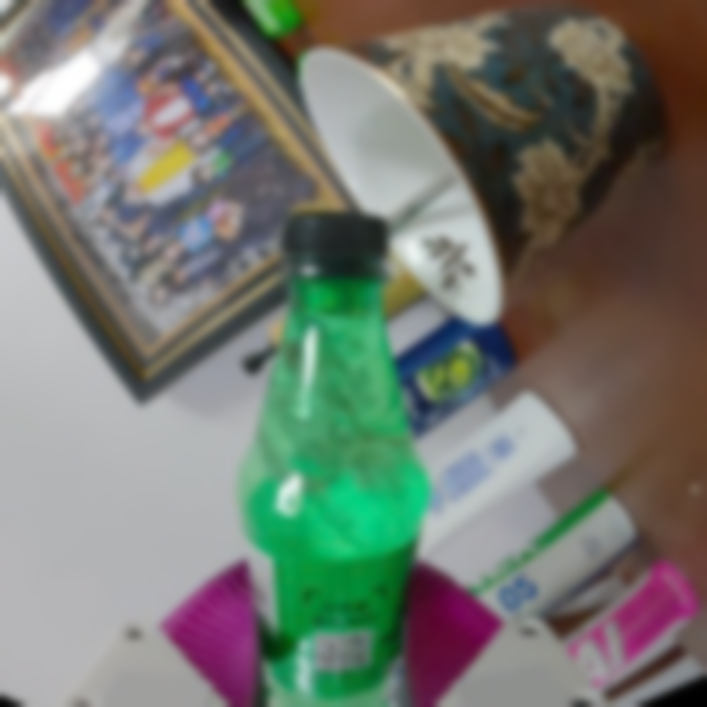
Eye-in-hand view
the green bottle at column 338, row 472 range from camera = 9.3 cm
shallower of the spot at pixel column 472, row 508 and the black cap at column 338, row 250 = The black cap at column 338, row 250
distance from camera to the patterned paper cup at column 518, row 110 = 8.6 cm
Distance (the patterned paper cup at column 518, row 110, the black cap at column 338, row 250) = 5.3 cm
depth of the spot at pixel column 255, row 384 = 54.5 cm
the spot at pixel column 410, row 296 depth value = 38.6 cm
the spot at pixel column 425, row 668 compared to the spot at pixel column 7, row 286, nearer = The spot at pixel column 425, row 668
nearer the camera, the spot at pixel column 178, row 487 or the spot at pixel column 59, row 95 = The spot at pixel column 59, row 95
